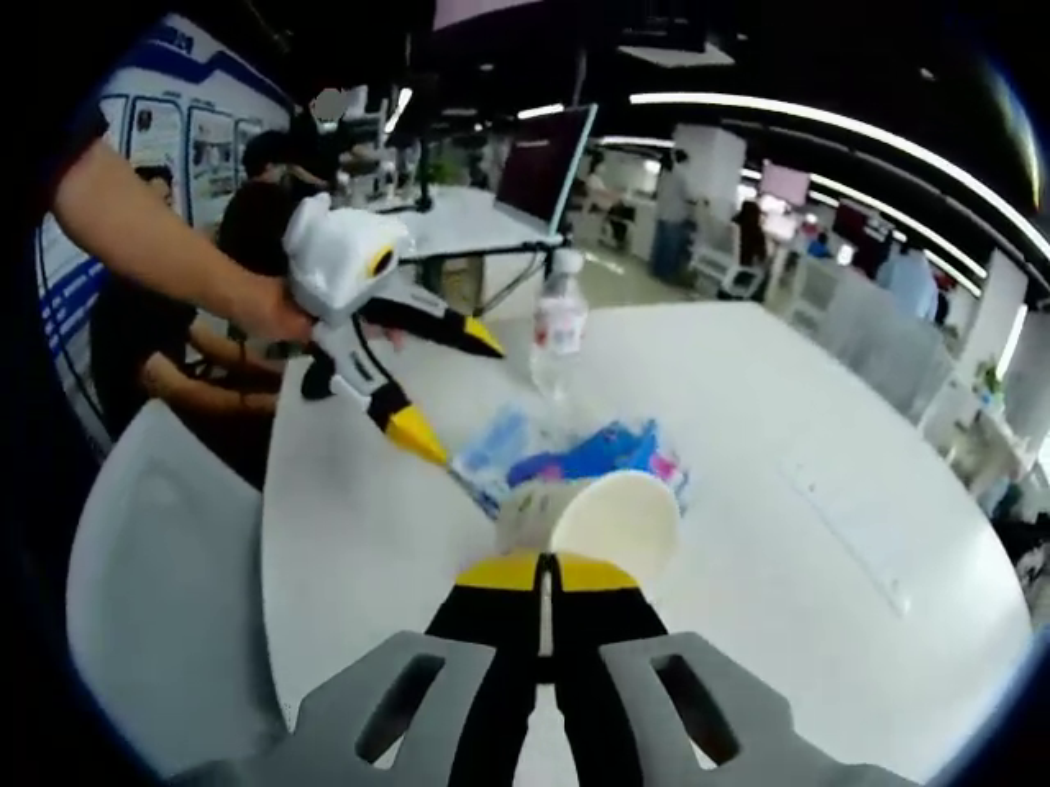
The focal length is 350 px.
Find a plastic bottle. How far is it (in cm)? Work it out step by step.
Position in the image: (563, 310)
Opposite edges: (535, 320), (583, 329)
Size in the image = sqrt((583 - 535)^2 + (329 - 320)^2) = 49 px
True size: about 5.6 cm
Depth = focal length * true size / size in the image = 350 * 5.6 / 49 = 40.0 cm
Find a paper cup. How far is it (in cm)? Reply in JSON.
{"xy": [617, 517], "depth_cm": 13.4}
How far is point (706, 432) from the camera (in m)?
0.412
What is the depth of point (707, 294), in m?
2.997
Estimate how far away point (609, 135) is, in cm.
411.1
